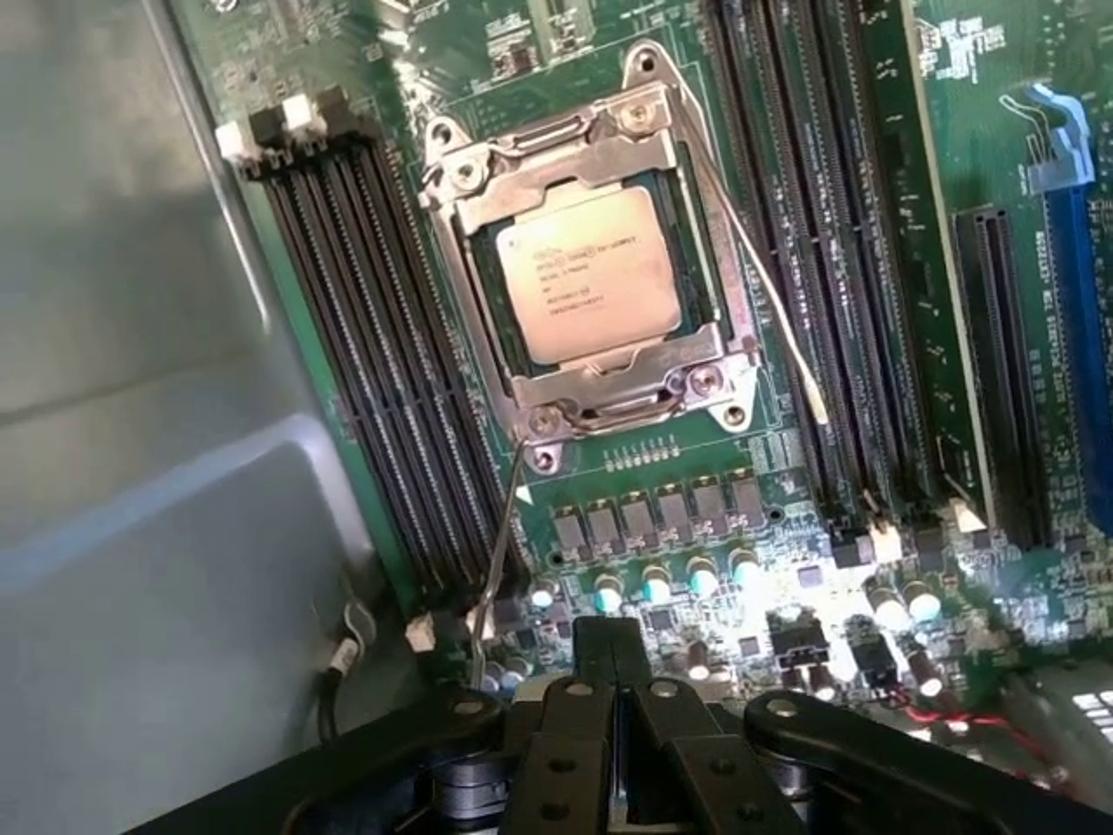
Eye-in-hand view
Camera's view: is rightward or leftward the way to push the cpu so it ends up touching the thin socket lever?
Rightward
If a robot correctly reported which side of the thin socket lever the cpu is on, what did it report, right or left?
Left
